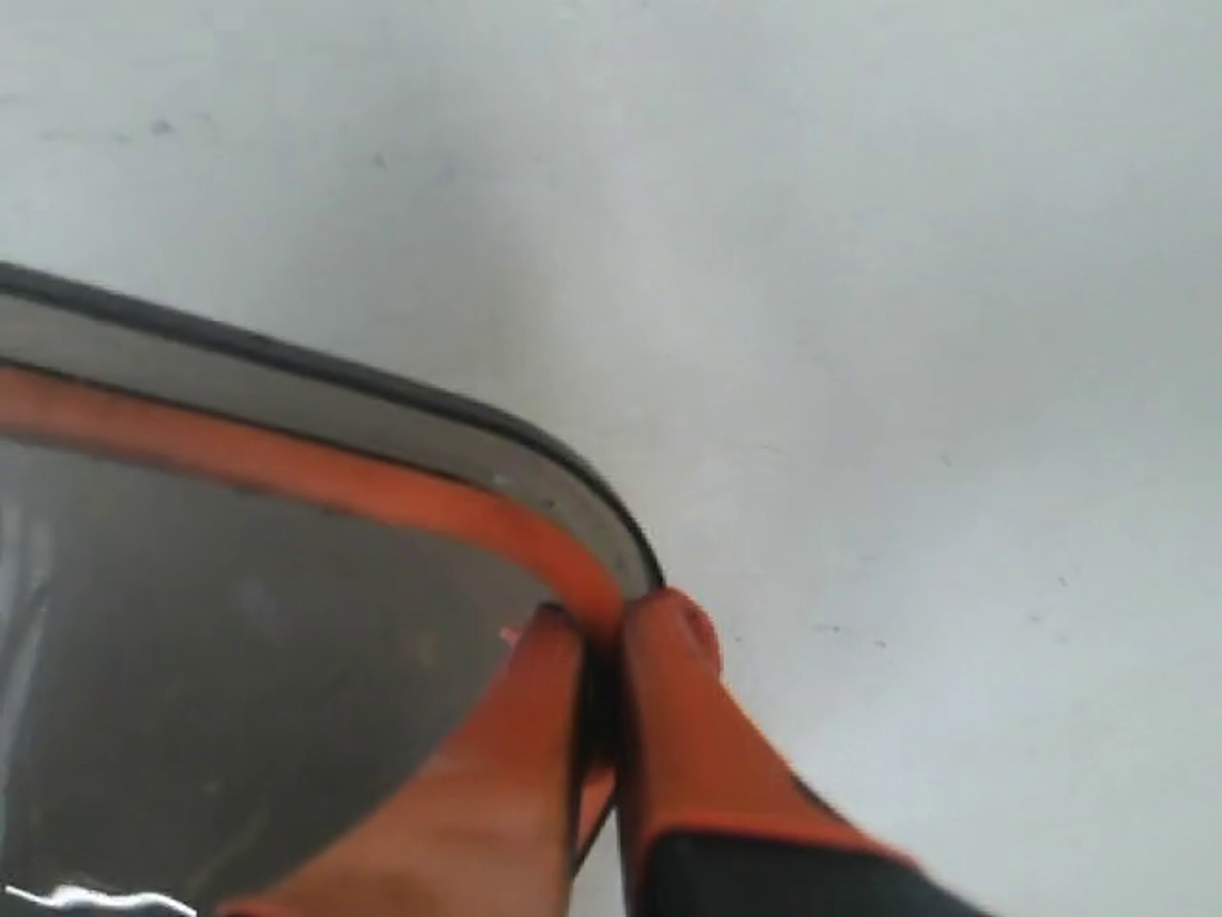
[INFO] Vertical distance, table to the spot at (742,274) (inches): 0
